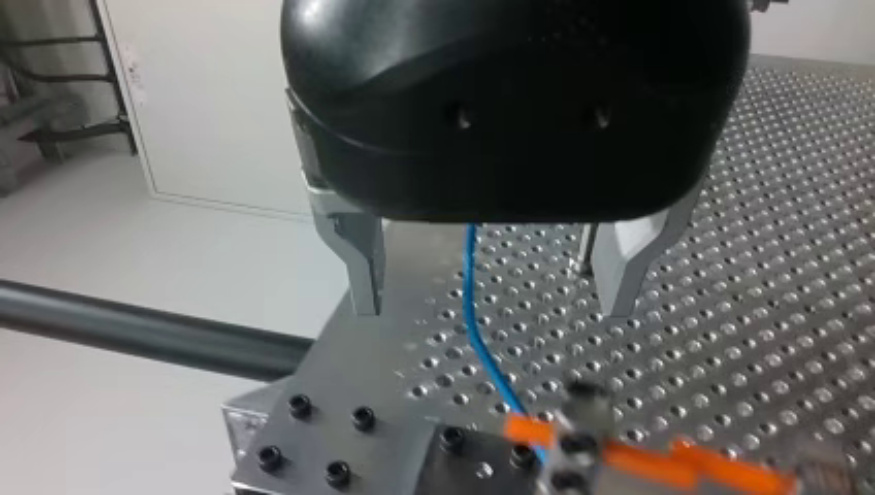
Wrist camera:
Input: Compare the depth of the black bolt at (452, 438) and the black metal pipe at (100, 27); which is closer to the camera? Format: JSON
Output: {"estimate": "black bolt"}
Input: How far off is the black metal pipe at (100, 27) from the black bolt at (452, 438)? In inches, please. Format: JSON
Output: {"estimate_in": 75.2}
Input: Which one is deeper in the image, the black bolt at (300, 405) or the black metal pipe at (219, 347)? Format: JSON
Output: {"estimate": "black metal pipe"}
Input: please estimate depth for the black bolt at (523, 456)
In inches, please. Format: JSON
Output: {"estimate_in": 10.3}
